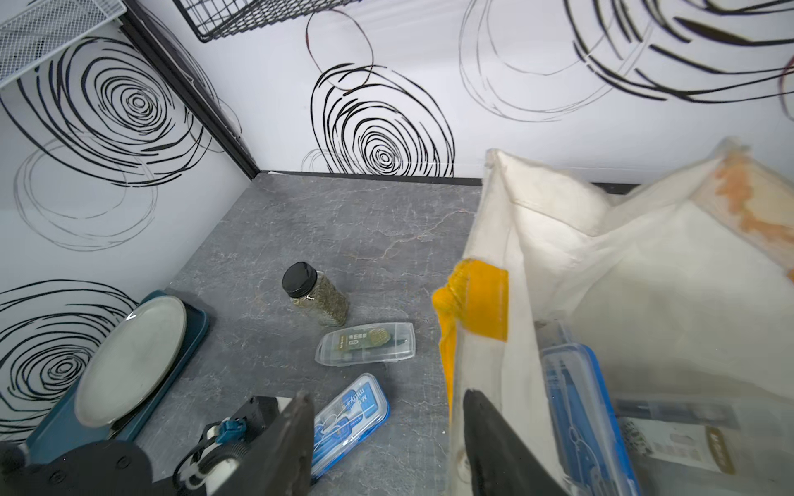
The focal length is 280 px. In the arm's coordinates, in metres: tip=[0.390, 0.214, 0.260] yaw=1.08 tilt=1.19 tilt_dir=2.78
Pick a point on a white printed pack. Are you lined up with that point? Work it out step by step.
White printed pack: at (678, 438)
Going straight down, the gripper lands at: (462, 467)
Gap right in the picture: about 0.146 m
Gap up in the picture: about 0.007 m
Picture right, in the arm's axes = (cos(yaw), sin(yaw)) = (cos(1.08), sin(1.08)) = (0.471, 0.882)
Picture up, in the arm's axes = (-sin(yaw), cos(yaw)) = (-0.882, 0.471)
Move = gap right * picture right + gap up * picture up = 0.146 * (0.471, 0.882) + 0.007 * (-0.882, 0.471) = (0.063, 0.132) m
Target = tip + move = (0.390, 0.214) + (0.063, 0.132) = (0.453, 0.346) m
Length of the move = sqrt(0.063^2 + 0.132^2) = 0.146 m
Lined up (within 0.02 m)? 0.146 >= 0.02, so no
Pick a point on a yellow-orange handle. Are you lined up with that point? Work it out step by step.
Yellow-orange handle: at (472, 301)
Going straight down, the gripper lands at: (462, 467)
Gap right in the picture: about 0.034 m
Gap up in the picture: about 0.055 m
Picture right, in the arm's axes = (cos(yaw), sin(yaw)) = (cos(1.08), sin(1.08)) = (0.471, 0.882)
Picture up, in the arm's axes = (-sin(yaw), cos(yaw)) = (-0.882, 0.471)
Move = gap right * picture right + gap up * picture up = 0.034 * (0.471, 0.882) + 0.055 * (-0.882, 0.471) = (-0.032, 0.056) m
Target = tip + move = (0.390, 0.214) + (-0.032, 0.056) = (0.358, 0.270) m
Length of the move = sqrt((-0.032)^2 + 0.056^2) = 0.064 m
Lined up (within 0.02 m)? 0.064 >= 0.02, so no
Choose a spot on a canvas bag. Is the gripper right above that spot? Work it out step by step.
Canvas bag: at (558, 257)
Going straight down, the gripper lands at: (462, 467)
Gap right in the picture: about 0.095 m
Gap up in the picture: about 0.095 m
Picture right, in the arm's axes = (cos(yaw), sin(yaw)) = (cos(1.08), sin(1.08)) = (0.471, 0.882)
Picture up, in the arm's axes = (-sin(yaw), cos(yaw)) = (-0.882, 0.471)
Move = gap right * picture right + gap up * picture up = 0.095 * (0.471, 0.882) + 0.095 * (-0.882, 0.471) = (-0.039, 0.129) m
Target = tip + move = (0.390, 0.214) + (-0.039, 0.129) = (0.351, 0.343) m
Length of the move = sqrt((-0.039)^2 + 0.129^2) = 0.135 m
Lined up (within 0.02 m)? 0.135 >= 0.02, so no
